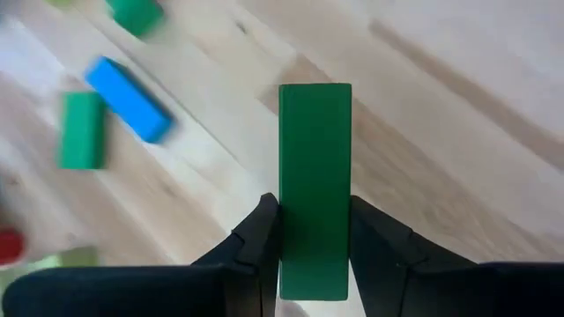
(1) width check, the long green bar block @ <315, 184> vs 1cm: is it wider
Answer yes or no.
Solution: Yes
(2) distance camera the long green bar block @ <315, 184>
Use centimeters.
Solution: 9.7
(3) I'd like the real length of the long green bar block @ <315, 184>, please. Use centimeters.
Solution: 7.4
